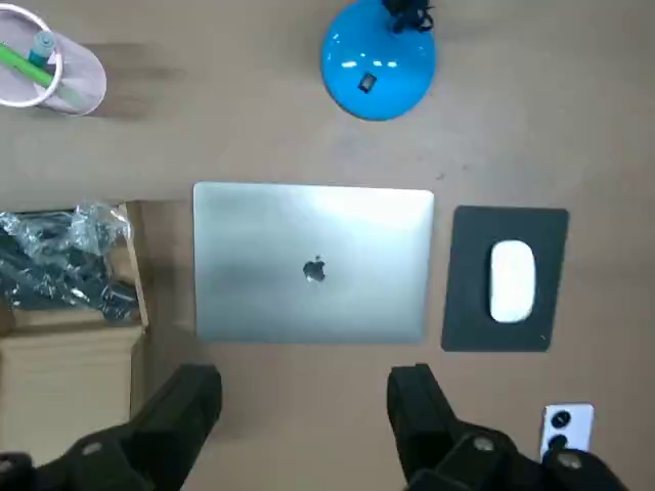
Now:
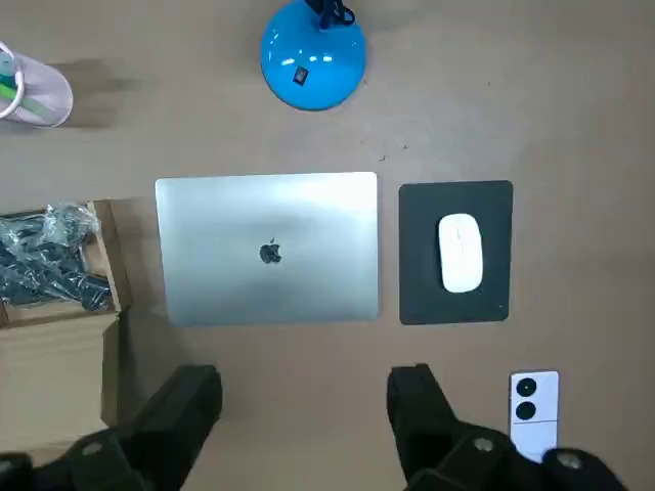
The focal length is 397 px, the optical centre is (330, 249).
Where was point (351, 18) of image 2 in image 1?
[429, 25]
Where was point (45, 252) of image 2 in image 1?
[67, 256]
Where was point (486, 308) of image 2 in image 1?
[528, 338]
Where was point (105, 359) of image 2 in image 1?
[131, 379]
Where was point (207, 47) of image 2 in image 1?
[263, 40]
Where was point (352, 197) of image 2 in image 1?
[405, 216]
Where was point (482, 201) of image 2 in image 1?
[537, 228]
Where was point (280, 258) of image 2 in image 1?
[325, 276]
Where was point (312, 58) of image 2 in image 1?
[377, 63]
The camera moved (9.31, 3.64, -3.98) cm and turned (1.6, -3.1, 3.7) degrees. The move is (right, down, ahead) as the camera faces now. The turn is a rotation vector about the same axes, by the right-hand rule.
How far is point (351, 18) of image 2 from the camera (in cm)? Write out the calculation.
Same point in image 1: (429, 25)
Lens distortion: small
Corrected for the turn = (429, 25) rotated by (-1.6, 3.1, -3.7) degrees = (436, 30)
Parallax in x = 436 − 351 = 85 px
Pixels from centre = 436 − 330 = 106 px
Depth = (focal length × move right − pixels from centre × move ahead) ÷ parallax = (397 × 9.31 − 106 × (-3.98)) ÷ 85 = (3696.07 − (-421.88)) ÷ 85 = 4117.95 ÷ 85 = 48.4 cm
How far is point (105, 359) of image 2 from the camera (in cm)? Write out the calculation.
Same point in image 1: (131, 379)
Lens distortion: small
Corrected for the turn = (131, 379) rotated by (-1.6, 3.1, -3.7) degrees = (164, 400)
Parallax in x = 164 − 105 = 59 px
Pixels from centre = 164 − 330 = -166 px
Depth = (focal length × move right − pixels from centre × move ahead) ÷ parallax = (397 × 9.31 − (-166) × (-3.98)) ÷ 59 = (3696.07 − 660.68) ÷ 59 = 3035.39 ÷ 59 = 51.4 cm
